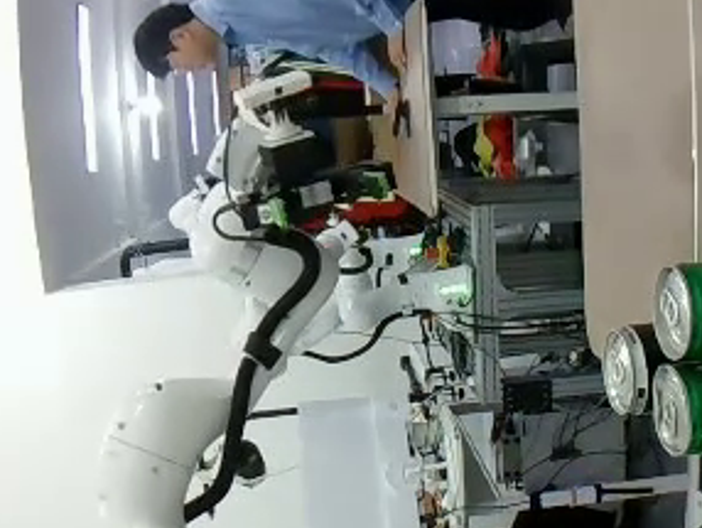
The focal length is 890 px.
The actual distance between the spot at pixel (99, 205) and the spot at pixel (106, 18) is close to 1.14 metres.
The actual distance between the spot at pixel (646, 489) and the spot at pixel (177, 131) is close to 4.52 metres.
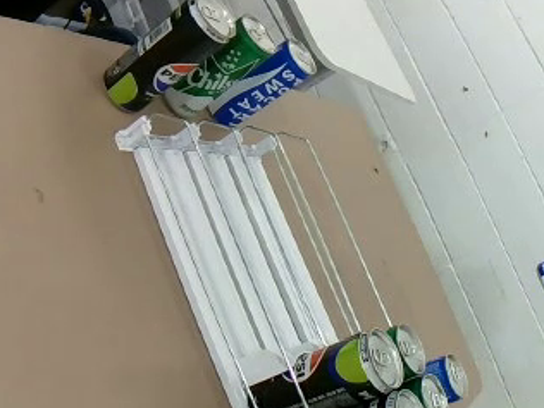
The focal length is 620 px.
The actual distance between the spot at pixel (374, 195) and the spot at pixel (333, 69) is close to 0.35 metres.
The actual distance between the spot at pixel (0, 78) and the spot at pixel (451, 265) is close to 1.72 metres.
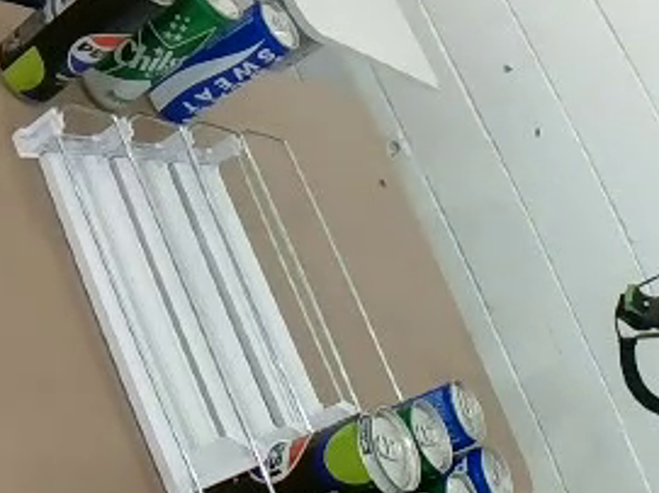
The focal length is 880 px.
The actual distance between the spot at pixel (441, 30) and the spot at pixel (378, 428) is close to 1.72 metres.
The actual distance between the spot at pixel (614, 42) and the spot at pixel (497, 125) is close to 0.33 metres.
